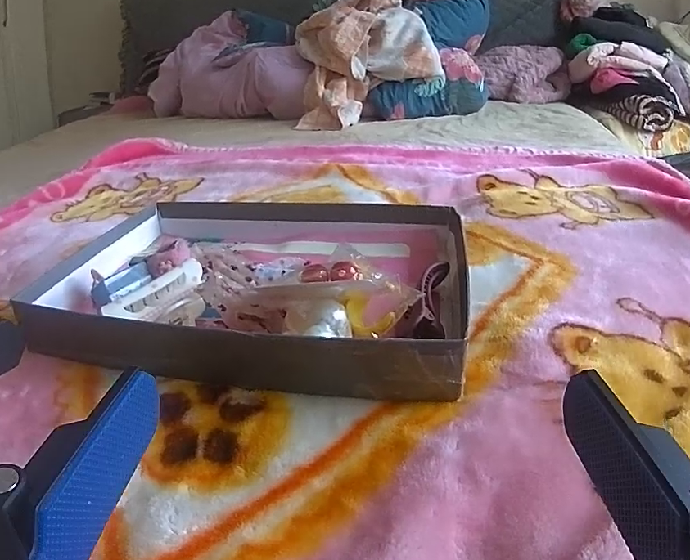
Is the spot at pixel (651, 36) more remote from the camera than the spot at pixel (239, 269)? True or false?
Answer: True.
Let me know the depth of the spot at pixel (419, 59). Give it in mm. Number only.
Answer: 1203
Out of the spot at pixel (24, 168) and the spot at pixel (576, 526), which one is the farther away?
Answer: spot at pixel (24, 168)
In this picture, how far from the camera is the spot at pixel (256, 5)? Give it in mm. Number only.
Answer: 1989
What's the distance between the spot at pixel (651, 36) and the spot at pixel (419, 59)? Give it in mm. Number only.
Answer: 1016
